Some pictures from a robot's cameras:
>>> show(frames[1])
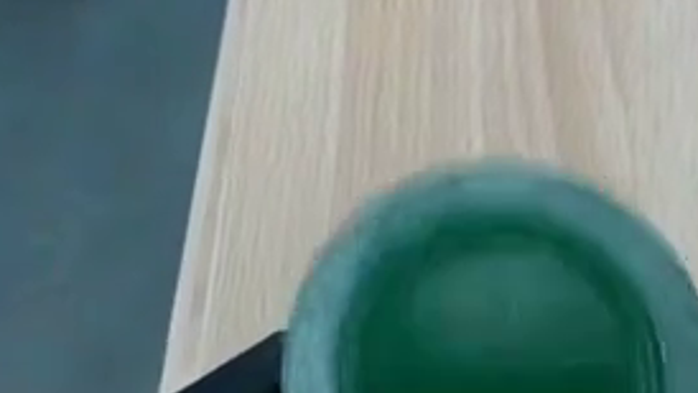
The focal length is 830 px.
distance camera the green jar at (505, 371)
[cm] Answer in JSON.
{"result_cm": 7.9}
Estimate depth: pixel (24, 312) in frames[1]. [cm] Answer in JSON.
{"result_cm": 118.1}
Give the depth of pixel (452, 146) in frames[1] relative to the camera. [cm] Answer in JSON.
{"result_cm": 20.0}
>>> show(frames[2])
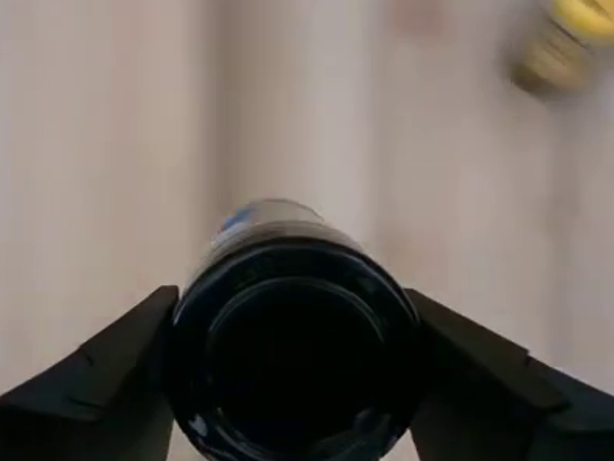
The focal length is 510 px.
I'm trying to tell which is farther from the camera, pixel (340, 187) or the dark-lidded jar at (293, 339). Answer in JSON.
{"result": "pixel (340, 187)"}
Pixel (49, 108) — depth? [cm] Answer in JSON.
{"result_cm": 26.3}
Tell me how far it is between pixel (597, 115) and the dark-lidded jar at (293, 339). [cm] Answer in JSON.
{"result_cm": 33.4}
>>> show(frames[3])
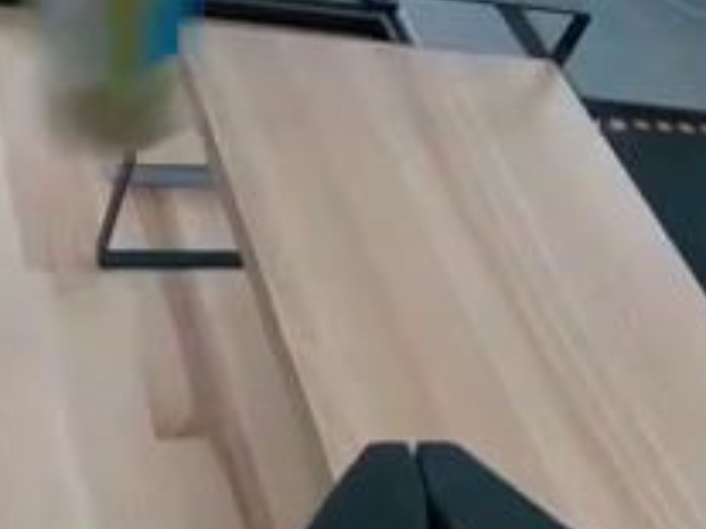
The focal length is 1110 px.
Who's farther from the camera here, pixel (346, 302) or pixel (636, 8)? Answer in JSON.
{"result": "pixel (636, 8)"}
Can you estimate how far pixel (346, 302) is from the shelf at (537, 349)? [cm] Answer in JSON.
{"result_cm": 7.4}
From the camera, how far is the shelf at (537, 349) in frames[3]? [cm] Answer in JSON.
{"result_cm": 40.4}
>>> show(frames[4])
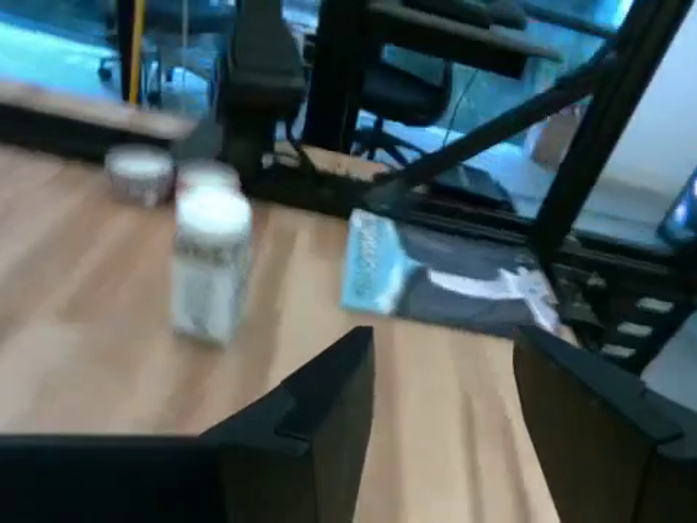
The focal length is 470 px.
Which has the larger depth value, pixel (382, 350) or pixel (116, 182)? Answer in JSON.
{"result": "pixel (116, 182)"}
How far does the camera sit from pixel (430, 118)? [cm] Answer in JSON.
{"result_cm": 217.7}
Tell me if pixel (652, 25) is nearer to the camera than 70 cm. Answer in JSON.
{"result": true}
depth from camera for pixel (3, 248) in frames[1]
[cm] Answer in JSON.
{"result_cm": 122.1}
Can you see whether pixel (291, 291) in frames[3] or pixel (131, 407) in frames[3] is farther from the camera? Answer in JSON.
{"result": "pixel (131, 407) in frames[3]"}
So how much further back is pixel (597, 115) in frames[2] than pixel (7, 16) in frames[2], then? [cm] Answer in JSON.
{"result_cm": 7.8}
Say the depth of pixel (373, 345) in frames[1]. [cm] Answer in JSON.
{"result_cm": 8.2}
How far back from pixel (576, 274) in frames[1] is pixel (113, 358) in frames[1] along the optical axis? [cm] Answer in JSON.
{"result_cm": 105.4}
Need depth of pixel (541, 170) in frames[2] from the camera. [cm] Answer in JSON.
{"result_cm": 35.0}
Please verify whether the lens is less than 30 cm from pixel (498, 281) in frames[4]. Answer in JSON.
{"result": false}
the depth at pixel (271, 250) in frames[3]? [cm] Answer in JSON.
{"result_cm": 39.1}
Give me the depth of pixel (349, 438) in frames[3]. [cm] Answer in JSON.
{"result_cm": 34.5}
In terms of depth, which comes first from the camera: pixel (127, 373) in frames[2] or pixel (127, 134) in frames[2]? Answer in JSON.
{"result": "pixel (127, 373) in frames[2]"}
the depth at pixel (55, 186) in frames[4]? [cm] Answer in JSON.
{"result_cm": 49.0}
